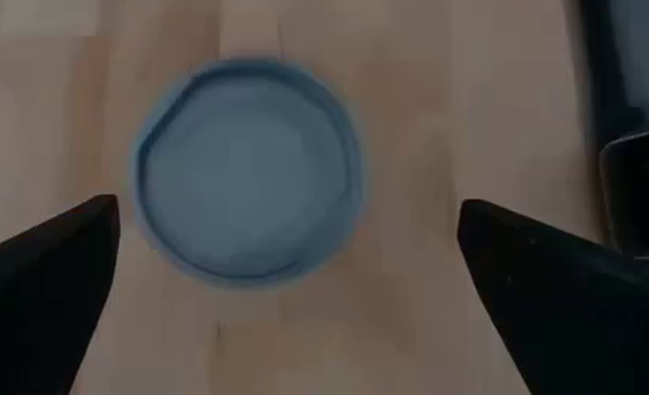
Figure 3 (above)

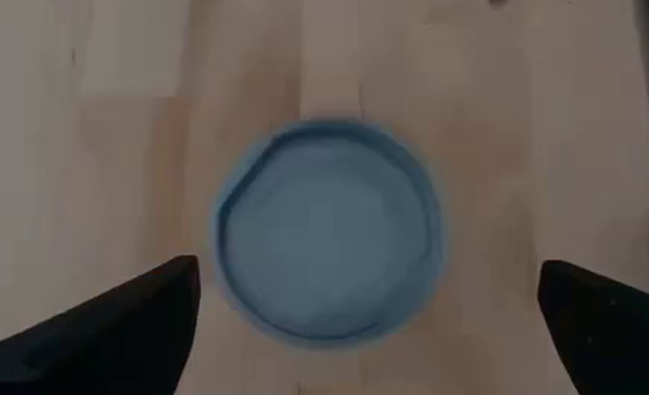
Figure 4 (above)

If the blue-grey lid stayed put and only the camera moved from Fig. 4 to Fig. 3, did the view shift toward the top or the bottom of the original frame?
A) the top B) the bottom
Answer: B
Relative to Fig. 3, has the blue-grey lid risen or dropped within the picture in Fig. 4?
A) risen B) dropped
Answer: B
